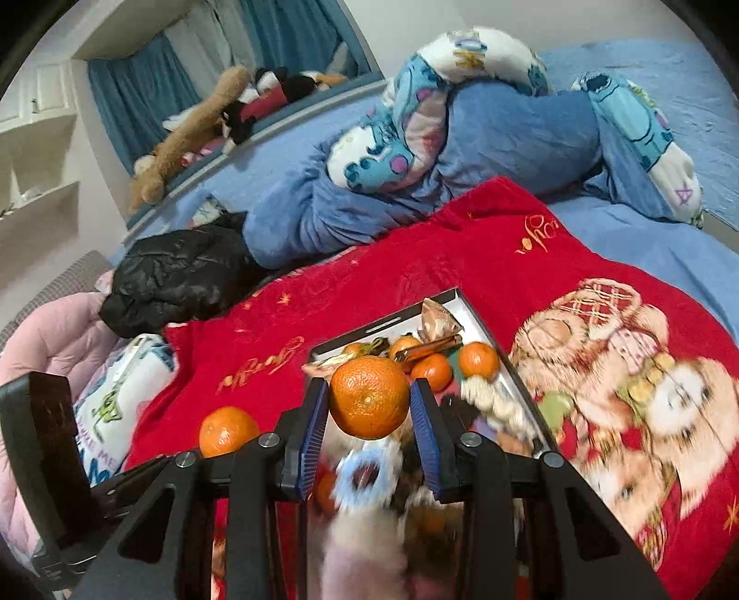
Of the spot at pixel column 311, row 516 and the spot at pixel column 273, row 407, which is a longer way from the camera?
the spot at pixel column 273, row 407
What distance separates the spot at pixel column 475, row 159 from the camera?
455 millimeters
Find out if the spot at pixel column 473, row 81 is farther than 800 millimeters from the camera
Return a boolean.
false
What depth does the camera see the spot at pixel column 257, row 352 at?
503 millimeters
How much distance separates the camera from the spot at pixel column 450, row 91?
434 millimeters
